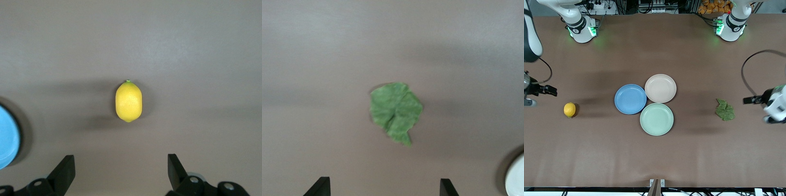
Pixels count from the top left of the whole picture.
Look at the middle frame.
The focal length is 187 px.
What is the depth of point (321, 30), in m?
0.34
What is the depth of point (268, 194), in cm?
48.7
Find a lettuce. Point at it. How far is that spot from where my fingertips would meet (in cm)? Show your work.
Where the fingertips would meet: at (385, 187), depth ≈ 16.4 cm
Lettuce: at (396, 112), depth ≈ 40.4 cm
Forward = object depth − fingertip depth = 40.4 − 16.4 = 24.0 cm
Right of the fingertips ≈ 0.8 cm
Down from the fingertips ≈ -7.3 cm
Total distance = √(forward² + right² + down²) = √(24.0² + 0.8² + (-7.3)²) = 25.1 cm
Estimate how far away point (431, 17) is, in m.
0.34
